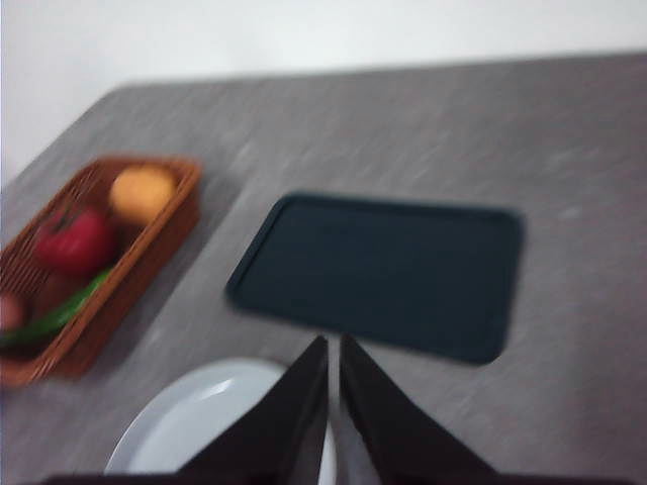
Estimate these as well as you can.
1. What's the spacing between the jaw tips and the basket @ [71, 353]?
39 cm.
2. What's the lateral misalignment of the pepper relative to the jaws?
29 cm left.
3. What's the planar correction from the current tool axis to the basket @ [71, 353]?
24 cm left and 17 cm down.
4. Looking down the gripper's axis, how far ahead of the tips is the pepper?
29 cm.
